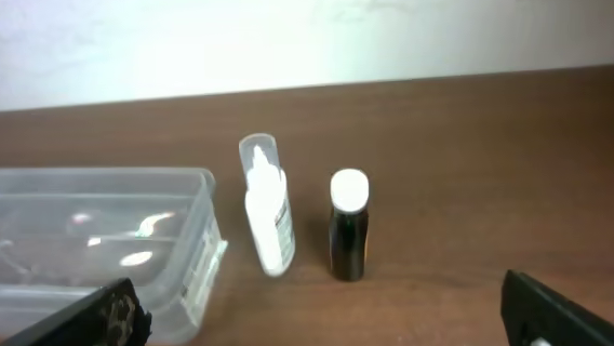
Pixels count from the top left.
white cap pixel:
(349, 190)
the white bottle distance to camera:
287 millimetres
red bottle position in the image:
not visible
